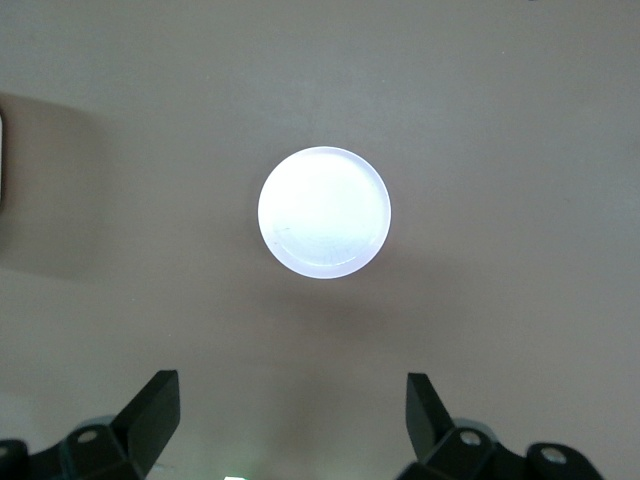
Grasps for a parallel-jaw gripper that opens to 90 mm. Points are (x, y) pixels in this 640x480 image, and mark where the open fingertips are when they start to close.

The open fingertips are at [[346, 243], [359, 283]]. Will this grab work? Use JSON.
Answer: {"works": true}

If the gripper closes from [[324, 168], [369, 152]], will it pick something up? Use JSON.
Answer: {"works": false, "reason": "slips"}

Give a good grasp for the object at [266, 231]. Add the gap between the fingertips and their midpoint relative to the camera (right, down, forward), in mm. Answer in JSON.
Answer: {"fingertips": [[256, 187], [284, 198]], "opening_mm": 42, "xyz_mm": [-74, -70, 553]}

